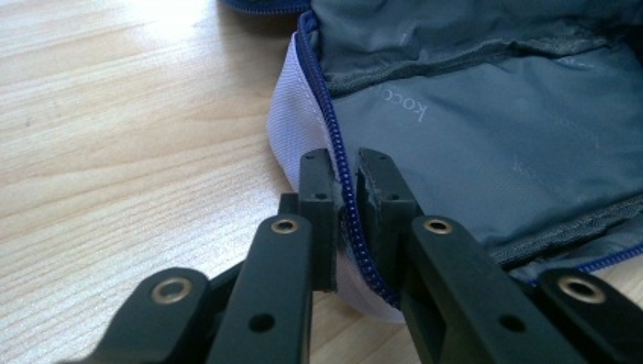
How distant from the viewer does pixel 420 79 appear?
0.17 m

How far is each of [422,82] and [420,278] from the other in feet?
0.40

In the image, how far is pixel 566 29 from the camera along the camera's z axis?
19.3cm

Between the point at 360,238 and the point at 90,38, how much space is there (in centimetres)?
16.2

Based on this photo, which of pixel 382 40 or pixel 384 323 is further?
pixel 382 40

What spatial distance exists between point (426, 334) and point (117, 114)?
0.469 ft

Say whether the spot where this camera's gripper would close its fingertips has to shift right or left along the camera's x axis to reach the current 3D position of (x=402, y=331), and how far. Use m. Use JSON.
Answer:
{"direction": "right", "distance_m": 0.018}

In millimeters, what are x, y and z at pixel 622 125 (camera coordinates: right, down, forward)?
(158, -29, 170)

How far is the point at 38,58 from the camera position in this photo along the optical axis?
0.15 metres

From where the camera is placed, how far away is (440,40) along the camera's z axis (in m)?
0.17

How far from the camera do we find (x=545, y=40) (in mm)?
191

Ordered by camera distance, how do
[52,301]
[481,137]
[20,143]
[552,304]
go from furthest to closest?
[481,137] → [20,143] → [52,301] → [552,304]

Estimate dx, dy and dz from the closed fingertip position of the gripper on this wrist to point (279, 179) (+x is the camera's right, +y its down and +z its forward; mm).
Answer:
(-27, -7, 23)

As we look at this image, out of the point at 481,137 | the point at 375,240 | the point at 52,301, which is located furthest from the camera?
the point at 481,137

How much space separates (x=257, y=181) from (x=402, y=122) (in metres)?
0.07

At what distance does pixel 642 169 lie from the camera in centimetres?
15.6

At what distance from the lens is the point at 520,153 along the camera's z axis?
15.2cm

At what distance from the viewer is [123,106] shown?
14.1 cm

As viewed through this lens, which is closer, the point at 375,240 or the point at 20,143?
the point at 375,240

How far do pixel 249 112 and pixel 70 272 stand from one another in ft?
0.29

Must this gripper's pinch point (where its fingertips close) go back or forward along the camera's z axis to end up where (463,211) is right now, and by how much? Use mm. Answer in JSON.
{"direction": "forward", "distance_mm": 24}

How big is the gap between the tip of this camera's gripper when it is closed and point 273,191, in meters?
0.04

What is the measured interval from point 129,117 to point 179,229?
5.7 centimetres

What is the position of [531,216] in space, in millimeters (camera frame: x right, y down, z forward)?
(88, 14, 135)

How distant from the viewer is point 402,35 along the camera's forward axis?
16.6cm

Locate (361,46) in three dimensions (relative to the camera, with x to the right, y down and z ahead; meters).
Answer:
(0.021, -0.066, 0.161)

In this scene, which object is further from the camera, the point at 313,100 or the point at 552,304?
the point at 313,100
